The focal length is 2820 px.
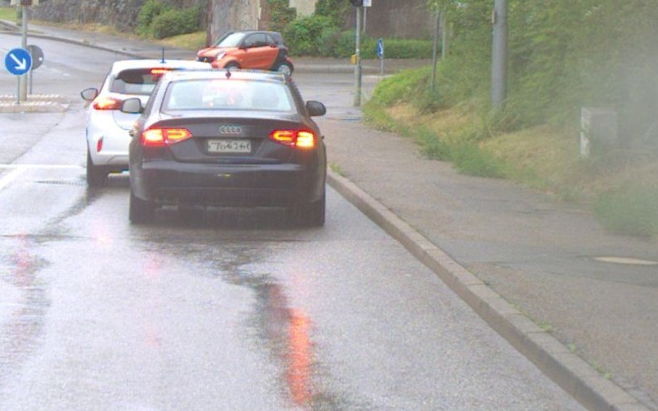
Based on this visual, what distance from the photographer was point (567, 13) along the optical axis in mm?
39256

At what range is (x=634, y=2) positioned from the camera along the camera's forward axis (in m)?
32.9

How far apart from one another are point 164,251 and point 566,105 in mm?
18327

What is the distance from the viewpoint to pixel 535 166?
33681 mm

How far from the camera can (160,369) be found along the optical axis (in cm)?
1423

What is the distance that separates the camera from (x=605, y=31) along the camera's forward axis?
36.5 meters

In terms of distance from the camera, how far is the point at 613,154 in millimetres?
30052

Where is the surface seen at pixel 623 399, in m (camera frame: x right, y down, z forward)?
(1.30, 0.85, 12.54)

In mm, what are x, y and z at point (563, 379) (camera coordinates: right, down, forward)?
(1131, 838, 13728)

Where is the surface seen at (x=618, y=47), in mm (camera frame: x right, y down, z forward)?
(3373, -1835, 33007)

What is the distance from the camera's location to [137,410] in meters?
12.5

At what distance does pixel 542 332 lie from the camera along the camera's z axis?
15293 mm

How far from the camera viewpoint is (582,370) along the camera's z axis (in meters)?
13.7

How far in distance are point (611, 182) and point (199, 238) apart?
21.5 ft
